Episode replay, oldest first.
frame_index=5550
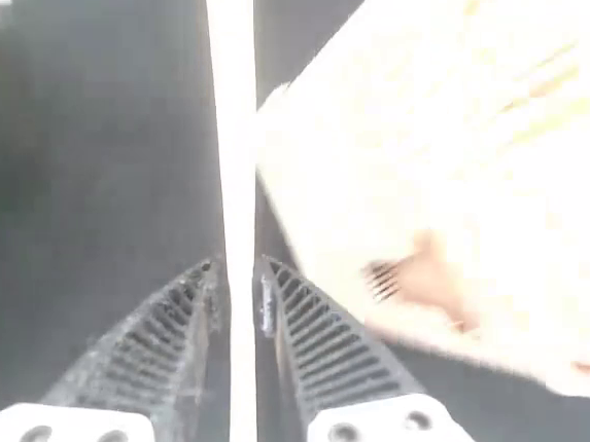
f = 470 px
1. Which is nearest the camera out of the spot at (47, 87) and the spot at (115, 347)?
The closer one is the spot at (115, 347).
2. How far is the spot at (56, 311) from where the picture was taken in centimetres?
23.1 centimeters.
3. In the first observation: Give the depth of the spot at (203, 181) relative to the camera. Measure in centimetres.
It's about 25.9 centimeters away.
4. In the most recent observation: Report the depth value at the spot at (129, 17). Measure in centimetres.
About 24.8 centimeters from the camera.
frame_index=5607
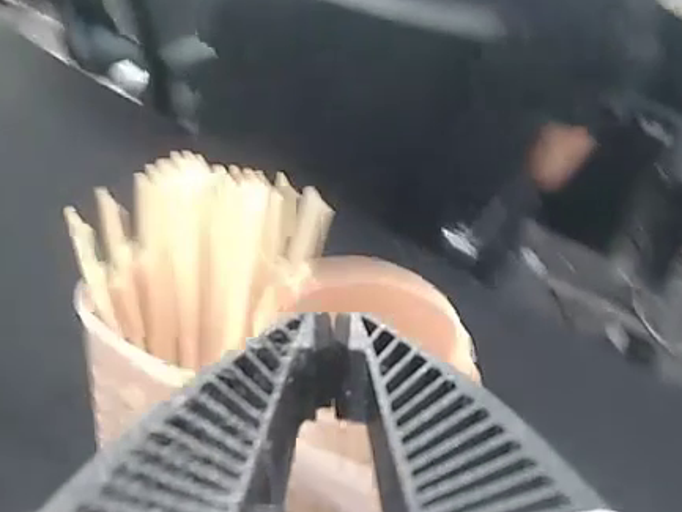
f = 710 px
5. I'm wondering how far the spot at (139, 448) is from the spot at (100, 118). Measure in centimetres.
53.8 centimeters
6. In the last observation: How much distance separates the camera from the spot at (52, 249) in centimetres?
Its depth is about 48.3 centimeters.
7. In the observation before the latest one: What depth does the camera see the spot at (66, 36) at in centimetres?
Approximately 23.7 centimeters.
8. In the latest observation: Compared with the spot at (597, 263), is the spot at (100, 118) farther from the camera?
no
